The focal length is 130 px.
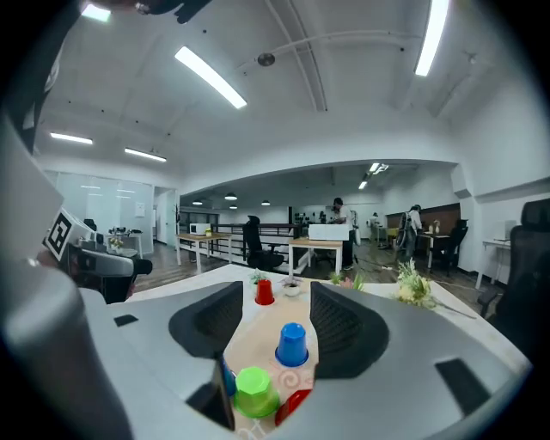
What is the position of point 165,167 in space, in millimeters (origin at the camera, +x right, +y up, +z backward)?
(-4027, 1903, -3719)

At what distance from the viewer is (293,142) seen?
2.57 m

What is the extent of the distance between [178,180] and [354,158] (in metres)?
5.67

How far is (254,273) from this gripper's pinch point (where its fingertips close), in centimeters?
46.4

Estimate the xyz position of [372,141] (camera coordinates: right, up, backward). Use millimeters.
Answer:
(1803, 1453, -1880)

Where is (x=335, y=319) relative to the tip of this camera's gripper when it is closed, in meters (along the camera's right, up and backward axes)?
(0.048, -0.016, 0.034)

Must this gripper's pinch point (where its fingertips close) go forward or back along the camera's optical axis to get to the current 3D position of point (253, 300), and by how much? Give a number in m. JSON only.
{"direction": "forward", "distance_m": 0.338}

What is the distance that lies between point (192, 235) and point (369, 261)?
4.38m

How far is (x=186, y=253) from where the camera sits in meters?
3.79

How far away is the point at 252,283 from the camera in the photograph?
0.49 meters

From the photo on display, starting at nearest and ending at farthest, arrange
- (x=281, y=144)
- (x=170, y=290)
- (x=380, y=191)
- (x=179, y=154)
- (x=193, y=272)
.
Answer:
1. (x=170, y=290)
2. (x=193, y=272)
3. (x=281, y=144)
4. (x=179, y=154)
5. (x=380, y=191)

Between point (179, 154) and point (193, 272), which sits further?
point (179, 154)

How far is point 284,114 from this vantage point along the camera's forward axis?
256.9 centimetres

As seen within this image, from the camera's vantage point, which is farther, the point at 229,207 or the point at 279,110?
the point at 229,207

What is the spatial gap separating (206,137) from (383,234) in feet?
25.50

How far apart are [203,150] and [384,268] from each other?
6.15 m

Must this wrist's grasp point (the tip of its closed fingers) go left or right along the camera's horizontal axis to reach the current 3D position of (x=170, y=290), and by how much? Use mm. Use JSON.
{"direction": "left", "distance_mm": 449}

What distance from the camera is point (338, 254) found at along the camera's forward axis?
1623 millimetres

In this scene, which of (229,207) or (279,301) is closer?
(279,301)

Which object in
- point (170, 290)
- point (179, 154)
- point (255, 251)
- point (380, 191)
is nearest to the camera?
point (170, 290)

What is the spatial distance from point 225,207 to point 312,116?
15.091ft

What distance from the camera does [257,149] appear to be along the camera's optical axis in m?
2.96

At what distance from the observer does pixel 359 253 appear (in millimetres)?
3696

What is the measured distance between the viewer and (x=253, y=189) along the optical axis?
5606 millimetres

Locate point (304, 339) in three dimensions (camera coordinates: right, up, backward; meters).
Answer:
(0.057, -0.239, -0.201)

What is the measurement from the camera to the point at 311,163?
94.25 inches

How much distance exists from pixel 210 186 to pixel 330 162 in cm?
334.4
